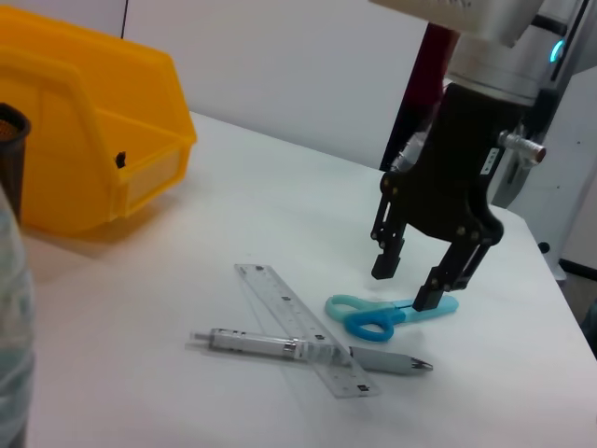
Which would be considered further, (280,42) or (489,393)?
(280,42)

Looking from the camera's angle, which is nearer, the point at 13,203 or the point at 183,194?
the point at 13,203

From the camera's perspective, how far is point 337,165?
0.738m

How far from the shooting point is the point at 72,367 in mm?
285

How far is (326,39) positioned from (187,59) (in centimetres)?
19.6

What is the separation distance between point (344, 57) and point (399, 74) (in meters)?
0.077

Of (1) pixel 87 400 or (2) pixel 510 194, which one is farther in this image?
(2) pixel 510 194

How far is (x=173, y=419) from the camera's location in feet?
0.887

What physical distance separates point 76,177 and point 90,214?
2.6cm

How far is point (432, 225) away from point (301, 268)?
0.410 feet

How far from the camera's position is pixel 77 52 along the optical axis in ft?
1.510

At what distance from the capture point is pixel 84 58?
461 millimetres

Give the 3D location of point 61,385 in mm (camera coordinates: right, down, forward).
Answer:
(-110, 75, 272)

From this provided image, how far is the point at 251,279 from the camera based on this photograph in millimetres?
409

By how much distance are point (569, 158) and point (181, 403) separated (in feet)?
6.223

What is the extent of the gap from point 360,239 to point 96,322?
0.275 m

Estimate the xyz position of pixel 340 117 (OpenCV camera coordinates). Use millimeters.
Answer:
(66, -152, 791)

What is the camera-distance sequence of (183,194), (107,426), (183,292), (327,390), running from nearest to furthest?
(107,426) → (327,390) → (183,292) → (183,194)

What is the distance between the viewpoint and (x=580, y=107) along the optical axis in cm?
182.1

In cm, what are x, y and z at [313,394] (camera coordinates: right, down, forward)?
(1.2, 9.2, 31.2)

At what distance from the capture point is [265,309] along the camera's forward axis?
0.375m

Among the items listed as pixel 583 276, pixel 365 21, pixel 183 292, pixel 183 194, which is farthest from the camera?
pixel 583 276

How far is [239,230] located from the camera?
0.482 metres
